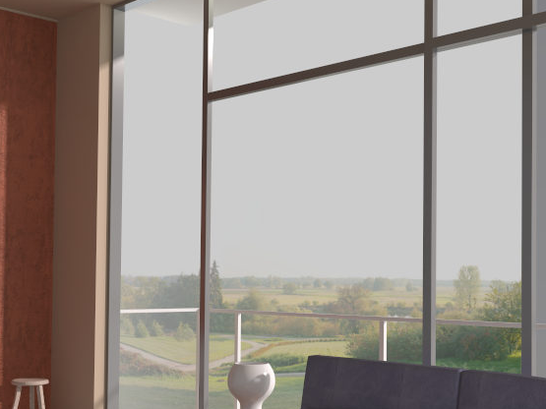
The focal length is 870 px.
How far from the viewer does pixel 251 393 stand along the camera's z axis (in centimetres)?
397

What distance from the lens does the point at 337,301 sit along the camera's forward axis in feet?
75.0

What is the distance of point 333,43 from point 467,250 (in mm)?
6585

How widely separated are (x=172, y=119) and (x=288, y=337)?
6.46m

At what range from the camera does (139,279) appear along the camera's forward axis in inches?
892

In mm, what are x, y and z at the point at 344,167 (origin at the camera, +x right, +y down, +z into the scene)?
(1911, -973, 23182)

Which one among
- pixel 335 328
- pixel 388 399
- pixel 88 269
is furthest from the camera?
pixel 335 328

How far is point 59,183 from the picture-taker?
6.31 m

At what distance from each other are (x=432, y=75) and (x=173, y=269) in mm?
19123

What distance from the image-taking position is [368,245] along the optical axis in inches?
907

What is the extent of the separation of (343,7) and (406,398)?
69.0 feet

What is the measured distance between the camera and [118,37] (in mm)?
6084

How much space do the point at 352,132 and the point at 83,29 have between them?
17.4m

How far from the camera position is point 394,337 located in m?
22.9

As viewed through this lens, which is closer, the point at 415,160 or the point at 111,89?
the point at 111,89

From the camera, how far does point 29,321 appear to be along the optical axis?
6.16 meters

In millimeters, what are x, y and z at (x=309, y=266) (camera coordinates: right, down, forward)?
(963, 1649, 22921)

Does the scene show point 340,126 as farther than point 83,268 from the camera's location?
Yes

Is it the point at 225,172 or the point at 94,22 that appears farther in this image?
the point at 225,172

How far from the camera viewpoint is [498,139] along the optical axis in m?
23.5

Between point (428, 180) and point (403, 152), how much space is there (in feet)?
64.1

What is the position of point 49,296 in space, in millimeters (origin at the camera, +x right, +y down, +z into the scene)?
(-1592, 659, 6276)

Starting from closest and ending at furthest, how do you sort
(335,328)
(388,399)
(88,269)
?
1. (388,399)
2. (88,269)
3. (335,328)
